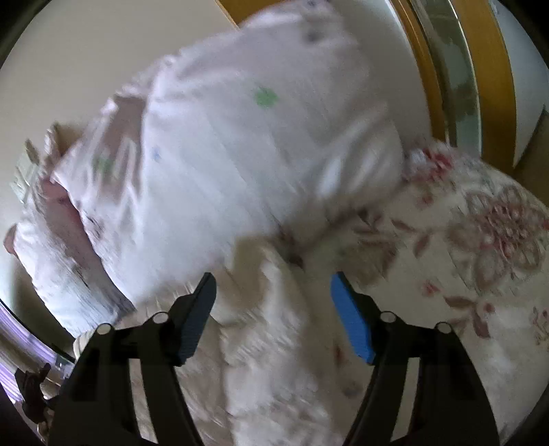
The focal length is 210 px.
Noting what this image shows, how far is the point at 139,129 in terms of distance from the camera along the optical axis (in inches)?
8.36

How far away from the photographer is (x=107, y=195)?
22.8 centimetres

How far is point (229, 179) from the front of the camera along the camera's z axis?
7.80 inches

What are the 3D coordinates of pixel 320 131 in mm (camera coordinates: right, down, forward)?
(48, -93, 193)

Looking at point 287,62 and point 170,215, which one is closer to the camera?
point 287,62

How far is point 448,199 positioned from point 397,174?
8.4 centimetres

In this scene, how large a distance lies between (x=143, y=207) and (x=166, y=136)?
90mm

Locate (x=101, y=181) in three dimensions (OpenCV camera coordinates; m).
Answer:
(-0.238, -0.059, 0.215)

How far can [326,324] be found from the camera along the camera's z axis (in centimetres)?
19.7

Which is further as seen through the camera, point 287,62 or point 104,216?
point 104,216

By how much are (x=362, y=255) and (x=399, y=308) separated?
0.08 meters

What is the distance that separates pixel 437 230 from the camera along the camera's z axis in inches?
7.70

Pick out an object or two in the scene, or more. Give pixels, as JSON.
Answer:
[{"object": "floral bedspread", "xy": [480, 240]}]

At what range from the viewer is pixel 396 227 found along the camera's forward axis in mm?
234

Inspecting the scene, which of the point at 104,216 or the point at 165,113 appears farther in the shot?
the point at 104,216

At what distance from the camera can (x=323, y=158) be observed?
204 millimetres

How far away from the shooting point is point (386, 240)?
22.9cm

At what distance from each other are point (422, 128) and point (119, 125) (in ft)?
1.95
